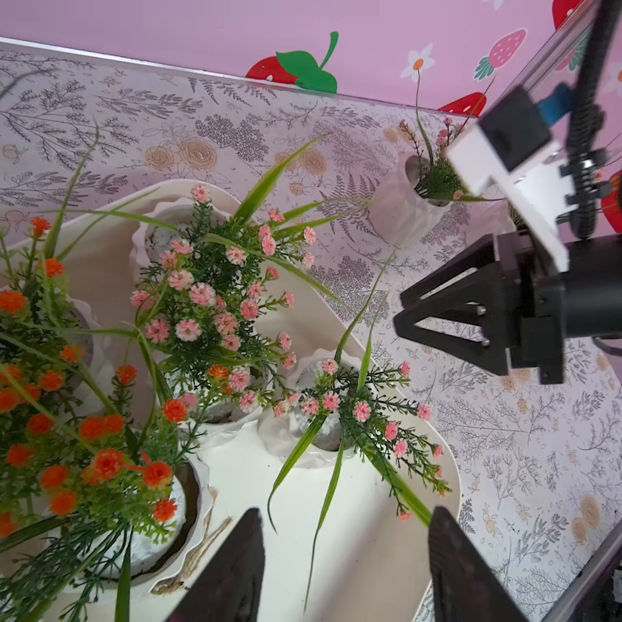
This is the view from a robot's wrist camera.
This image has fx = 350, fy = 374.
As the gripper's camera sees it, which way, up or down, to aim at the potted gypsophila at pixel (206, 255)? Use a full sentence.
In the camera picture, the jaws need to travel toward the potted gypsophila at pixel (206, 255) by going up.
I'd like the distance from the camera to the potted gypsophila at pixel (206, 255). Use a full sentence.
The distance from the camera to the potted gypsophila at pixel (206, 255) is 20.7 centimetres.
The gripper needs to line up with the potted gypsophila at pixel (206, 255); what side-to-side move does that take? Use a full sentence.
The left/right gap between the gripper fingers and the potted gypsophila at pixel (206, 255) measures 8.7 centimetres to the left.
